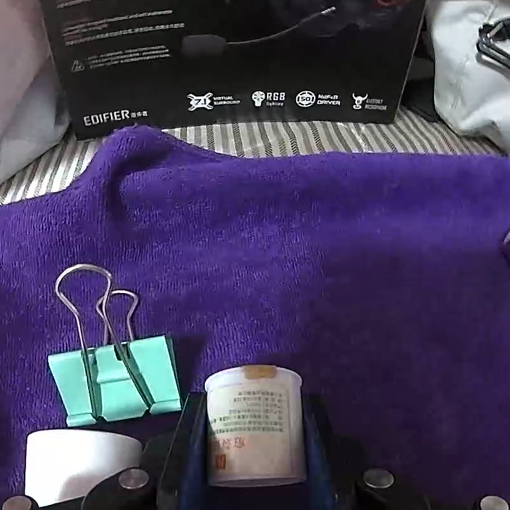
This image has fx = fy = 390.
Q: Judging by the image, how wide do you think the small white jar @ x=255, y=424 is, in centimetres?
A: approximately 2.6 cm
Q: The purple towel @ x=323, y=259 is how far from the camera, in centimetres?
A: approximately 15.9 cm
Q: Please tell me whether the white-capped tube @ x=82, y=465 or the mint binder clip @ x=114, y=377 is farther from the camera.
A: the mint binder clip
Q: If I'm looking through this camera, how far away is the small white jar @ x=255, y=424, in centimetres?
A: approximately 9.7 cm
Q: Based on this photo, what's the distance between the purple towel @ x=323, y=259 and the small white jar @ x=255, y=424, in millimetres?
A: approximately 85 mm
